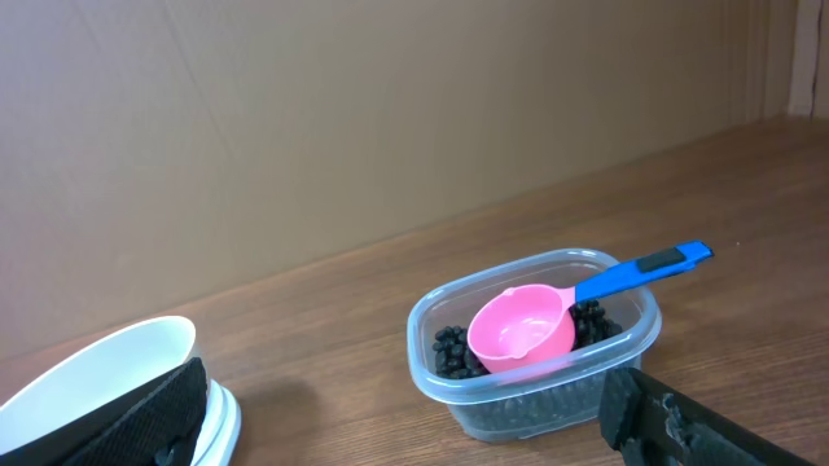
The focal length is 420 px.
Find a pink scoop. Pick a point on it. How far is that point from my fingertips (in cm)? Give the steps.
Where the fingertips would meet: at (409, 386), depth ≈ 9.5 cm
Pink scoop: at (522, 329), depth ≈ 30.8 cm
Forward = object depth - fingertip depth = 30.8 - 9.5 = 21.3 cm
Right of the fingertips ≈ 8.3 cm
Down from the fingertips ≈ 3.7 cm
Distance = √(forward² + right² + down²) = √(21.3² + 8.3² + 3.7²) = 23.2 cm
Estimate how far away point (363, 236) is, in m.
0.640
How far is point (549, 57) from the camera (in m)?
0.550
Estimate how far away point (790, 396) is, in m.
0.250
